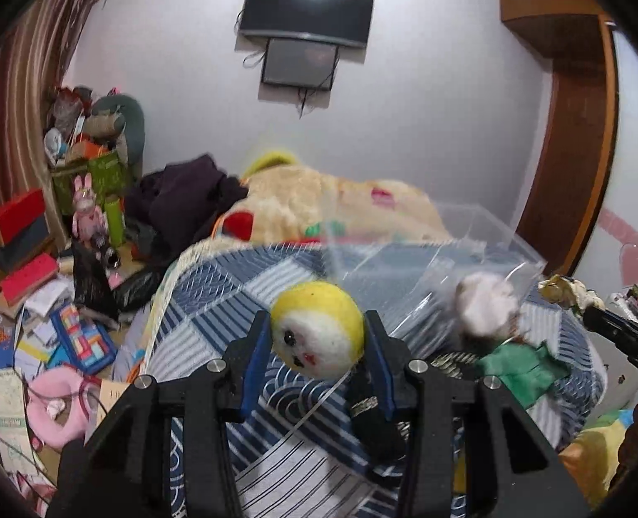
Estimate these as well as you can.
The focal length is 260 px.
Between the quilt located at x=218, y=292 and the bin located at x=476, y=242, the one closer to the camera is the quilt.
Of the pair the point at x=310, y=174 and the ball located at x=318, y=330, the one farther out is the point at x=310, y=174.
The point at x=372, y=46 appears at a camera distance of 112 centimetres.
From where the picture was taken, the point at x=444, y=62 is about 117 centimetres away.
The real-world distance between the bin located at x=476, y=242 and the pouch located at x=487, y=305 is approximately 21 centimetres.
